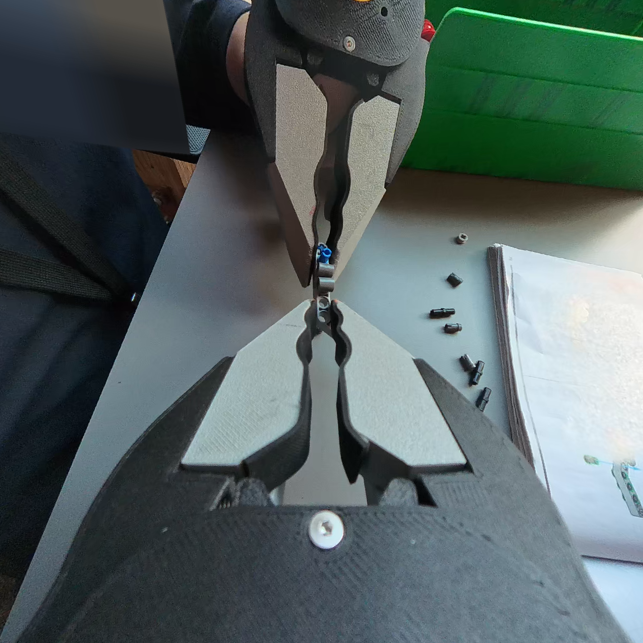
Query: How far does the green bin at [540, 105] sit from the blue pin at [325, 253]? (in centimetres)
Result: 19.0 cm
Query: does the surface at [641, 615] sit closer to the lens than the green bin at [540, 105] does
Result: yes
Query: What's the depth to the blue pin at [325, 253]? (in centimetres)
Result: 15.7 cm
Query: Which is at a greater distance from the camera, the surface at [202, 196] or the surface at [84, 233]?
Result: the surface at [202, 196]
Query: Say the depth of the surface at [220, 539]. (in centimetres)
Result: 4.7 cm
